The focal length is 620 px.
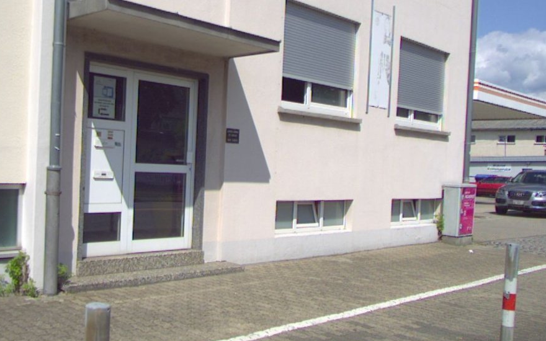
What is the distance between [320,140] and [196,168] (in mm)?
2483

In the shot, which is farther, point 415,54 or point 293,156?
point 415,54

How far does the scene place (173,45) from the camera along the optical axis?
281 inches

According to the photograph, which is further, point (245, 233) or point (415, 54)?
point (415, 54)

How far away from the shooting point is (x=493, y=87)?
88.5ft

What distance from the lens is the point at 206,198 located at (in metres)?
7.70

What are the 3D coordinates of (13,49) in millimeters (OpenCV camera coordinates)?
(-2434, -1107, 5496)

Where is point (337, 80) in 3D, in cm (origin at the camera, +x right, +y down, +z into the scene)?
(96, -134, 990)

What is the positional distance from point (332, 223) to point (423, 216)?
3.05 metres

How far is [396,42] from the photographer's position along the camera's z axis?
36.4 ft

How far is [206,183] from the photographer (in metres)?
7.69

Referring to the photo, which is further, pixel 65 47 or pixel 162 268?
pixel 162 268

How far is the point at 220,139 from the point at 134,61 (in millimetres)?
1653

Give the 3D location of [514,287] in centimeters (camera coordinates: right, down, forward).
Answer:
(287, 139, 822)

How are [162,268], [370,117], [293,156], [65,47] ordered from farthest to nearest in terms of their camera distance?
[370,117]
[293,156]
[162,268]
[65,47]

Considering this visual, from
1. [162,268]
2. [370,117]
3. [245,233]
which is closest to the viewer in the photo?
[162,268]

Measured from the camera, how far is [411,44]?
11.7m

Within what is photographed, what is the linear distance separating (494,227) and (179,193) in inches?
470

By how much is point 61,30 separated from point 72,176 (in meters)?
1.46

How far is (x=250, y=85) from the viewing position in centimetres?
819

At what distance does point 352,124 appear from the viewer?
10.1 meters

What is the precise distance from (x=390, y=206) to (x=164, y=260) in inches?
206

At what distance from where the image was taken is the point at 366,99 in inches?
410
